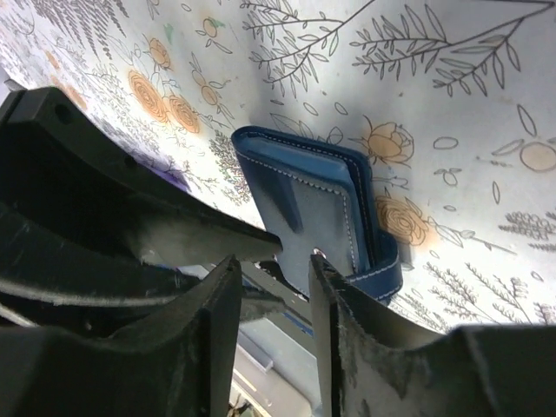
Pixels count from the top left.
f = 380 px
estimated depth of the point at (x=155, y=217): 0.162 metres.
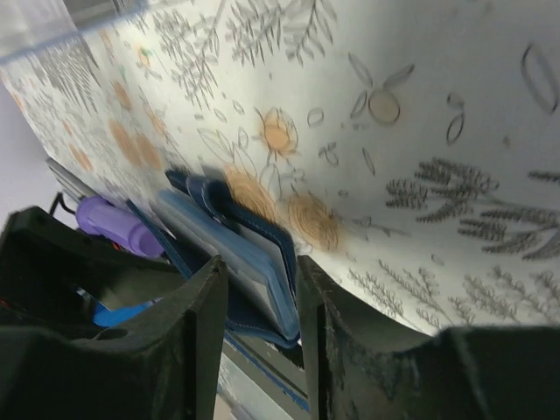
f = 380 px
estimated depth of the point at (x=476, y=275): 0.107 metres.
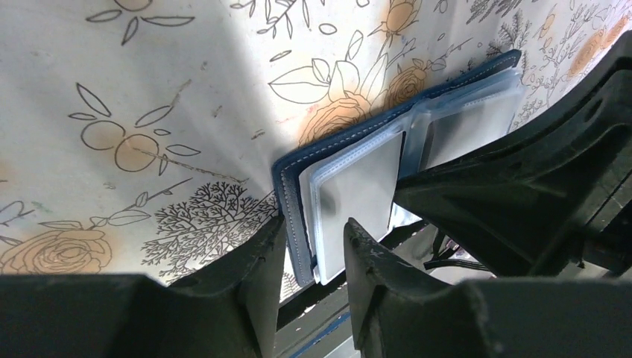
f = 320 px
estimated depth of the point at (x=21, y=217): 0.084 metres.
